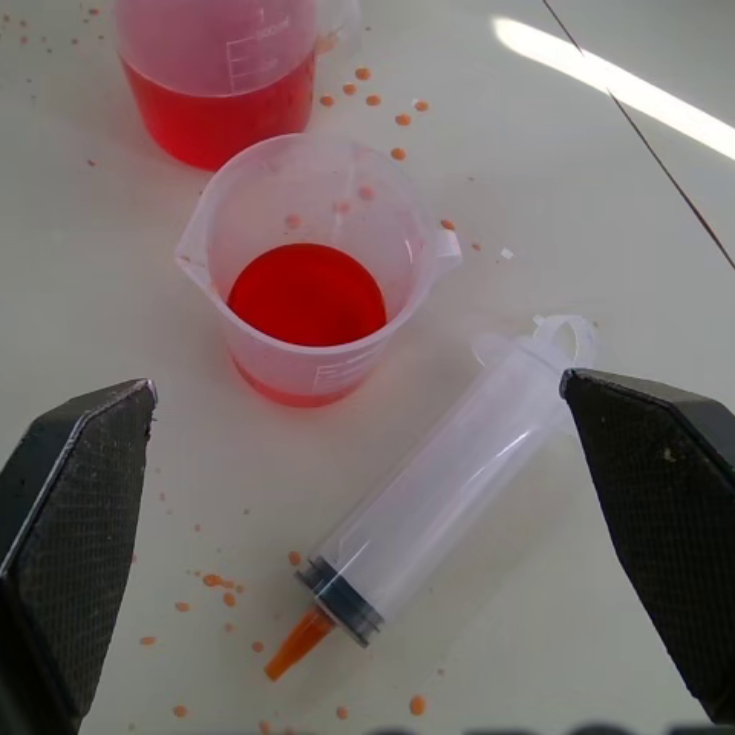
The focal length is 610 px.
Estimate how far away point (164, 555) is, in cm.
24.1
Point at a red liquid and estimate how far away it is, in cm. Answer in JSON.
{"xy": [205, 130], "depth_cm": 26.5}
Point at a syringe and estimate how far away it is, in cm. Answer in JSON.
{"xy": [398, 535], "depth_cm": 22.3}
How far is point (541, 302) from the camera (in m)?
0.28
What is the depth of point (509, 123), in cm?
32.1
